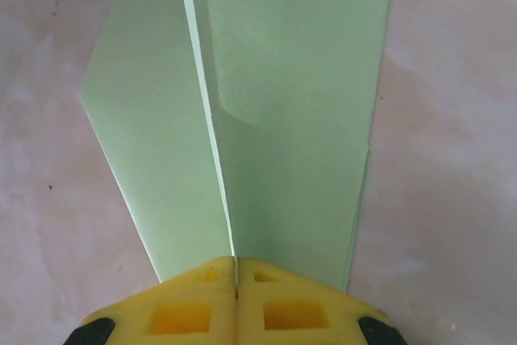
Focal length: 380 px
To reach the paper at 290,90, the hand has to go right.
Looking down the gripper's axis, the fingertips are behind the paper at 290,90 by 37 millimeters.
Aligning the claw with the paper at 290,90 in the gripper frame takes 17 millimeters to the right and 35 millimeters up.
